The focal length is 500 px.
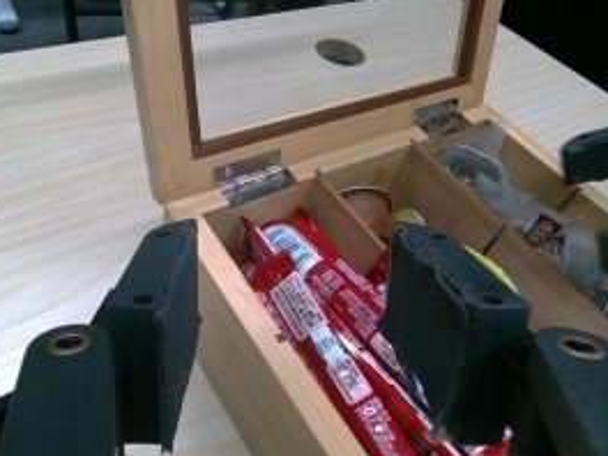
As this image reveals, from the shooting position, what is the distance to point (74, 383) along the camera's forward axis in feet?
0.191

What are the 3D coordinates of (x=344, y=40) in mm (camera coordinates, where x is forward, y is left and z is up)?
(266, -20, 98)

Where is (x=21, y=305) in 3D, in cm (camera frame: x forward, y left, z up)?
(24.6, 14.7, -4.0)

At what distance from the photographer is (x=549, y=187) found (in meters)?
0.310

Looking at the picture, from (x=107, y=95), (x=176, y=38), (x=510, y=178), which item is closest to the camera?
(x=176, y=38)

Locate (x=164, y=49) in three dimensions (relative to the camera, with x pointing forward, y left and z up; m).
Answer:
(0.191, 0.055, 0.070)

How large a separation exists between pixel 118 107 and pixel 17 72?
3.41 inches

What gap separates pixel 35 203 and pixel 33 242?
3.1 cm

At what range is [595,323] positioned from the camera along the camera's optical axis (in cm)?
23.9

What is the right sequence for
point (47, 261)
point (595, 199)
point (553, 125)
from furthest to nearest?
point (553, 125), point (595, 199), point (47, 261)

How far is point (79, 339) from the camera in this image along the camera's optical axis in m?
0.066

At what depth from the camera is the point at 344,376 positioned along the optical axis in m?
0.185

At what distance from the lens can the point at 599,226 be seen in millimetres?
293

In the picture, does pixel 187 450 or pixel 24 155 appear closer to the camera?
pixel 187 450

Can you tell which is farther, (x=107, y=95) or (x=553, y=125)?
(x=553, y=125)

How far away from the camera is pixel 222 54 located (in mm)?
224

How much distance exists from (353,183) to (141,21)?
0.140m

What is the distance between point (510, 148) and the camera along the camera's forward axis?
1.057 ft

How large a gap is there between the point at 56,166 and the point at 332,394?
0.783ft

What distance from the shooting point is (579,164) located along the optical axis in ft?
0.790

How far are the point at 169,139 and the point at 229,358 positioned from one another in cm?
9.7

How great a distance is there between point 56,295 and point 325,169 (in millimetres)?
157

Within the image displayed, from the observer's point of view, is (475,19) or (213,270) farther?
(475,19)
